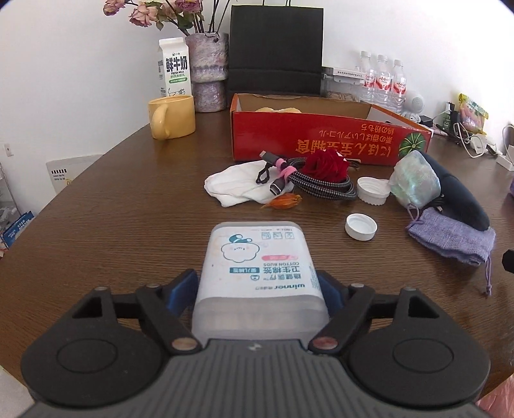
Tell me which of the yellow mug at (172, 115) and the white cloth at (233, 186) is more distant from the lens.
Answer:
the yellow mug
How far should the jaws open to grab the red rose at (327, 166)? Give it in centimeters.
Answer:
4.7 cm
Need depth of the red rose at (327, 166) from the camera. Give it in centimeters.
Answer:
24.6 cm
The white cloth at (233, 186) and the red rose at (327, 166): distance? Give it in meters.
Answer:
0.104 m
